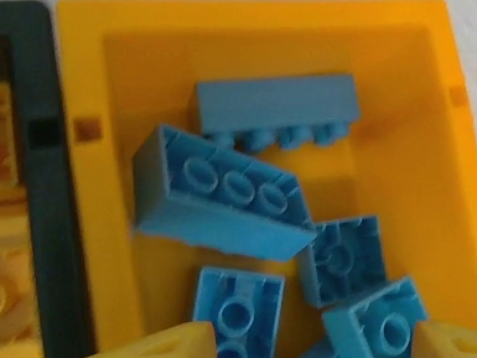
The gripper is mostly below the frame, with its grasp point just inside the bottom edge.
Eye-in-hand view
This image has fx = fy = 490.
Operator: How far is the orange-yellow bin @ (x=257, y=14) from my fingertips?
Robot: 0.095m
